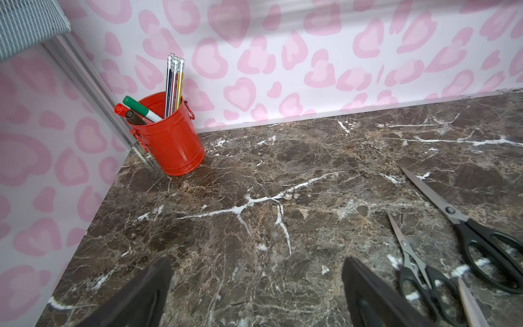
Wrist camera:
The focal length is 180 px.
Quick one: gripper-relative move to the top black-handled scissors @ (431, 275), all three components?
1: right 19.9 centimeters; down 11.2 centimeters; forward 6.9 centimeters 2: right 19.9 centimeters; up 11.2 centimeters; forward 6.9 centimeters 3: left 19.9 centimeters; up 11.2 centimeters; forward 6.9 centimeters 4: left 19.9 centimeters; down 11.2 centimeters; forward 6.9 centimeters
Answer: 1
